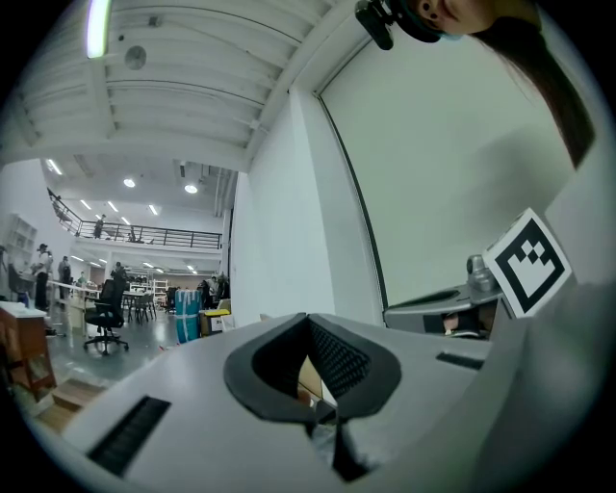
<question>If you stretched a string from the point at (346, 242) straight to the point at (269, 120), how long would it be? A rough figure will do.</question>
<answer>About 1.6m</answer>
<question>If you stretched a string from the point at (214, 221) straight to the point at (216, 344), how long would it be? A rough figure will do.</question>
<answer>About 7.3m</answer>
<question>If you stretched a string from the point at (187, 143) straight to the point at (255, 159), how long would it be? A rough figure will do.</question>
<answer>About 0.9m</answer>
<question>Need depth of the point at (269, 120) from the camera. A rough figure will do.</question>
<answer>About 1.2m</answer>
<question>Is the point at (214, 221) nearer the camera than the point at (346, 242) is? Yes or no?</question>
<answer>No</answer>
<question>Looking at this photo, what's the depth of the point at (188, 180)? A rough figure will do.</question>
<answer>About 4.2m</answer>
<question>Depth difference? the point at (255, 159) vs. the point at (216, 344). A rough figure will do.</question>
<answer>About 1.5m</answer>
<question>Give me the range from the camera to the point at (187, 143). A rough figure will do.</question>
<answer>About 1.2m</answer>
